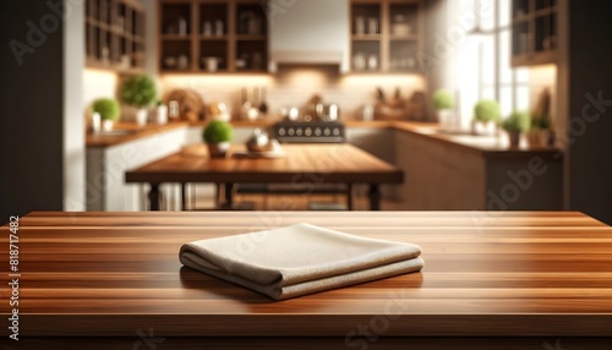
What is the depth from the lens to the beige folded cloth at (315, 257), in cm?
129.6
